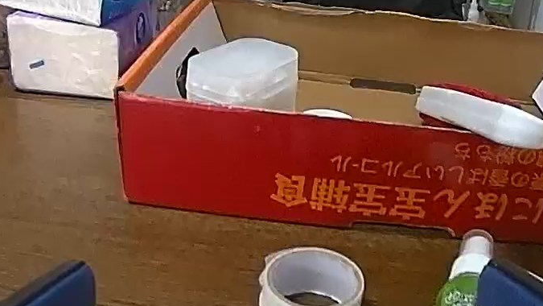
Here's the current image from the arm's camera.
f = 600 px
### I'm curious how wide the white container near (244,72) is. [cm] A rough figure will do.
6

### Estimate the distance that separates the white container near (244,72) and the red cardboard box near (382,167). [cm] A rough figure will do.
9

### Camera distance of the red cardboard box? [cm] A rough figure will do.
31

